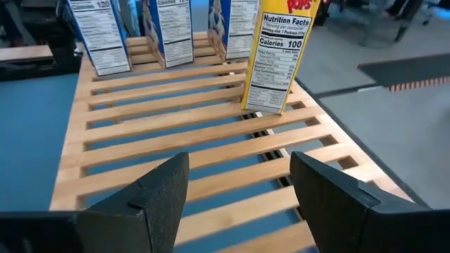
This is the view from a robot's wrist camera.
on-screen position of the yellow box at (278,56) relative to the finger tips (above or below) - above
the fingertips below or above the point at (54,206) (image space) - above
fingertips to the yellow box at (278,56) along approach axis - 9.5 cm
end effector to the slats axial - 8.9 cm
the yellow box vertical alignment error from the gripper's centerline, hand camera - 4.4 cm up
